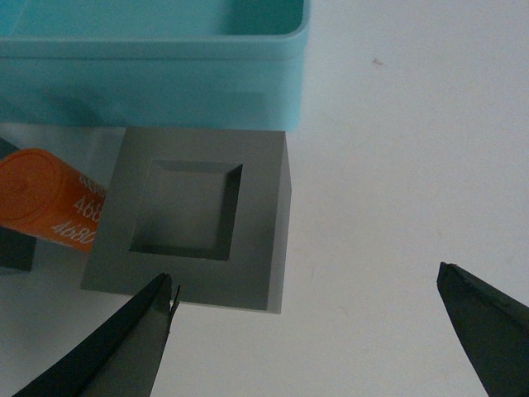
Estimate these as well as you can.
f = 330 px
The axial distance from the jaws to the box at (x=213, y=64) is 0.12 m.
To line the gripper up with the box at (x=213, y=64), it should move 0.04 m to the left and 0.04 m up.
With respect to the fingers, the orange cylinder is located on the left.
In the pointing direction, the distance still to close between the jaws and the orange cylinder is 0.07 m.
